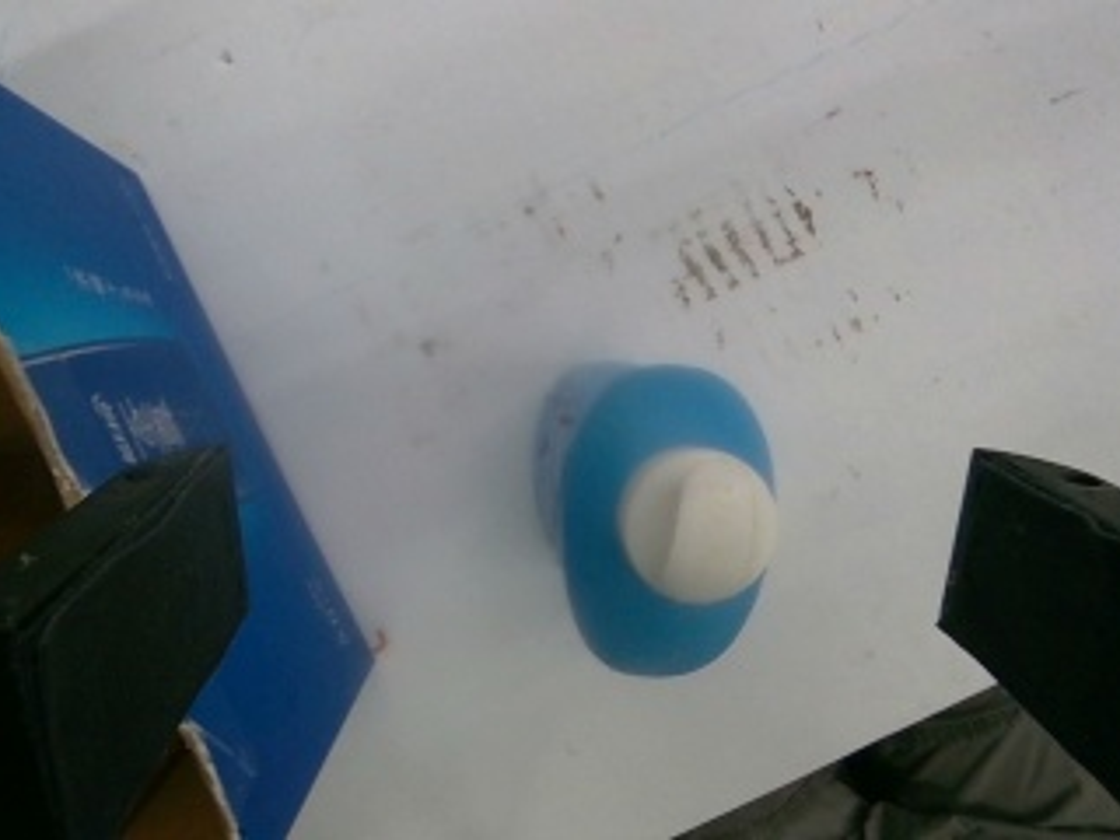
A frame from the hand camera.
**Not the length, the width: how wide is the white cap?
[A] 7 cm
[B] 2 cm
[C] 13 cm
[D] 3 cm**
[D] 3 cm

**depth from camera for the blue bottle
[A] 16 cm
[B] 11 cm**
[A] 16 cm

